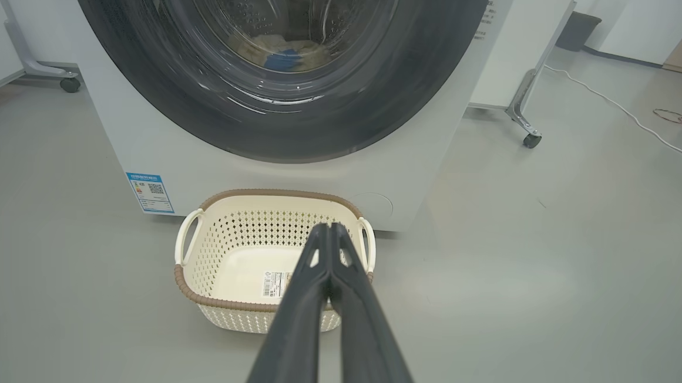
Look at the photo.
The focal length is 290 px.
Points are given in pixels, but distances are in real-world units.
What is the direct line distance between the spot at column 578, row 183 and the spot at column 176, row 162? 1196 mm
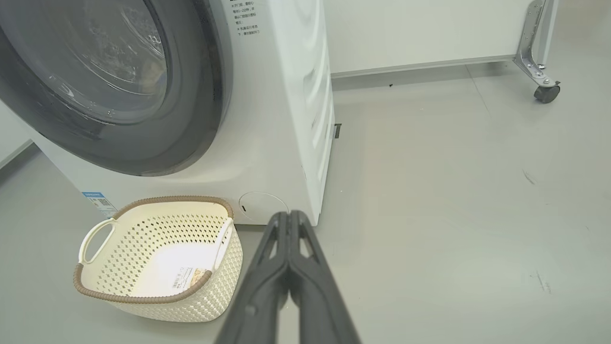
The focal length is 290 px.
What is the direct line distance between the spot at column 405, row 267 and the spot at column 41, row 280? 886 mm
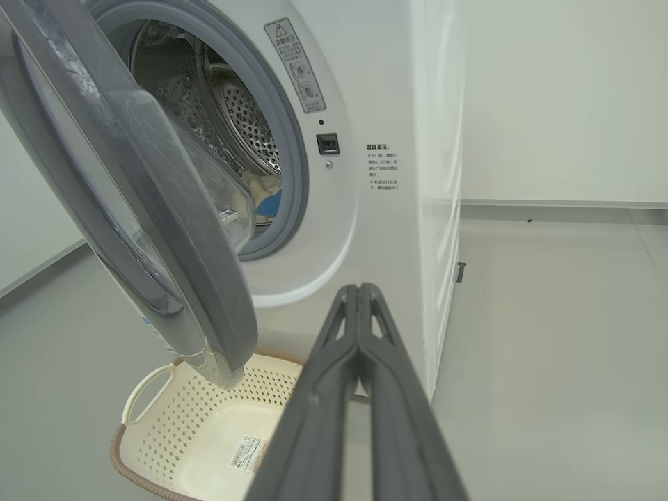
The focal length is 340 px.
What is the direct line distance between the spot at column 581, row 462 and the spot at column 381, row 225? 473 mm
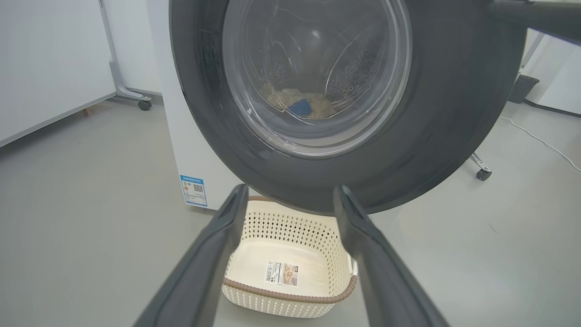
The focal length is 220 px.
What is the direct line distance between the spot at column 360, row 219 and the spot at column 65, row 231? 830 mm
